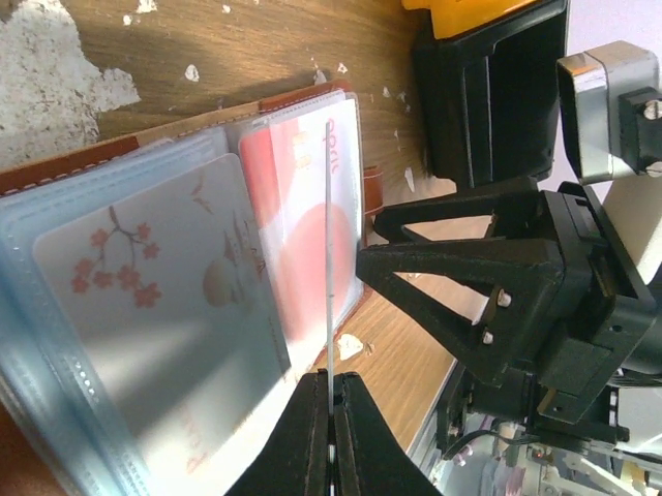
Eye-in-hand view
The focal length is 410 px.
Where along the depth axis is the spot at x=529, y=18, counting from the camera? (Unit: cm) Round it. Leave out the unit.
20
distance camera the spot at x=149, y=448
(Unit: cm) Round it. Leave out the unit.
9
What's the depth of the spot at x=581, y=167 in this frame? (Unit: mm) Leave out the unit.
145
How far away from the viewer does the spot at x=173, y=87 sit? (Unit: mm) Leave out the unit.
103
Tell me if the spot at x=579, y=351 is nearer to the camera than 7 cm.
No.
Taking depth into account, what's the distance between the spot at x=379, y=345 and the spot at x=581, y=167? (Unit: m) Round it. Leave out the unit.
0.14
